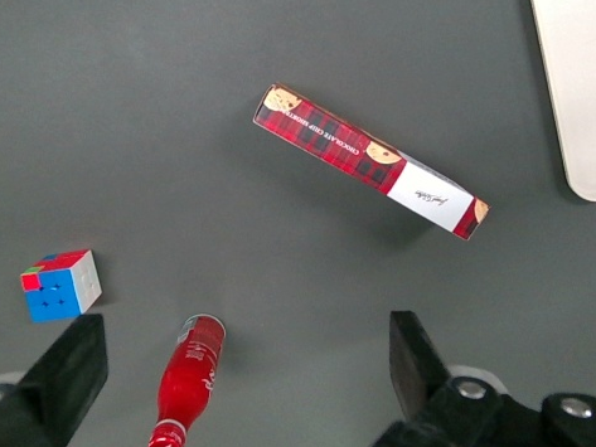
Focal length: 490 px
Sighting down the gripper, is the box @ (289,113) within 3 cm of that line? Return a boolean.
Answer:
false
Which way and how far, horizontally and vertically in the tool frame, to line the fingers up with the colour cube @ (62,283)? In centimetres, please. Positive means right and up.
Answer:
(-21.6, -13.8)
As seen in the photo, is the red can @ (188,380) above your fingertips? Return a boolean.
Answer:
false
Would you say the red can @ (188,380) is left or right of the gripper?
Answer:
left
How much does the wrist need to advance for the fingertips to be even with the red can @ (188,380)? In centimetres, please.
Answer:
26.1
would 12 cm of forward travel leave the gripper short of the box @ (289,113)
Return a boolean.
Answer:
true
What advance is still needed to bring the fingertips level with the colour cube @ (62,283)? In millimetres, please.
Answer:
334
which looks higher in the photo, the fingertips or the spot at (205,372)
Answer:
the fingertips
